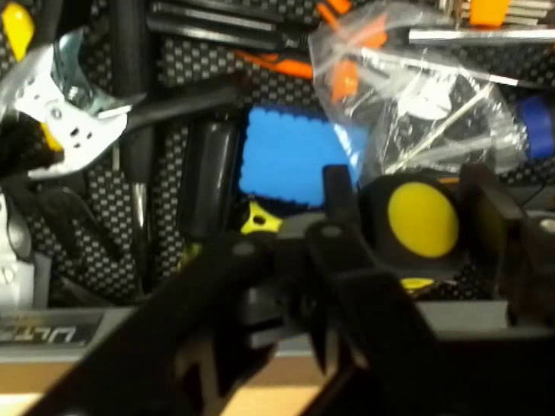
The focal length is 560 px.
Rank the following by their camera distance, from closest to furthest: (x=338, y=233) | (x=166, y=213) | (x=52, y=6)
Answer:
1. (x=338, y=233)
2. (x=52, y=6)
3. (x=166, y=213)

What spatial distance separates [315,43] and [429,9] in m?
0.06

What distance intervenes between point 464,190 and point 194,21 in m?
0.18

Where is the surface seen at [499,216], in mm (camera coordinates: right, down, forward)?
(52, 2, 129)

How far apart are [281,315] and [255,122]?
0.615ft

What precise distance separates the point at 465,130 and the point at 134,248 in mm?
199

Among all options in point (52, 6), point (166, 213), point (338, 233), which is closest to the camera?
point (338, 233)

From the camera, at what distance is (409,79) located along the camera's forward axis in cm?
26.8

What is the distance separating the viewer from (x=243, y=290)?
0.370 ft

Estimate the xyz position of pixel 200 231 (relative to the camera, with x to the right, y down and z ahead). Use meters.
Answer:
(-0.042, 0.013, 0.312)

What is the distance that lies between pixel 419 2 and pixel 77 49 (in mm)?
162

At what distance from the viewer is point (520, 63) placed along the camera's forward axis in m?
0.29

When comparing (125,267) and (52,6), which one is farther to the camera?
(125,267)

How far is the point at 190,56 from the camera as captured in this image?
0.30 m

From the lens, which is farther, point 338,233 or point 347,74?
point 347,74

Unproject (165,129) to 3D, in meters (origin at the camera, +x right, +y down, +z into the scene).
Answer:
(-0.060, -0.043, 0.309)

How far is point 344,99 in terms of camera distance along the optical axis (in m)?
0.28

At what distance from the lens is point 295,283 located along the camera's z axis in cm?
11.8

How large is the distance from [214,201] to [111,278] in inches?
3.86

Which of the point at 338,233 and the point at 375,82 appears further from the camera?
the point at 375,82

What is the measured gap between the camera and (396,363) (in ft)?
0.26

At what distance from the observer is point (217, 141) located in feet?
0.96

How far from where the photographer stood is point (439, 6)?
261 millimetres
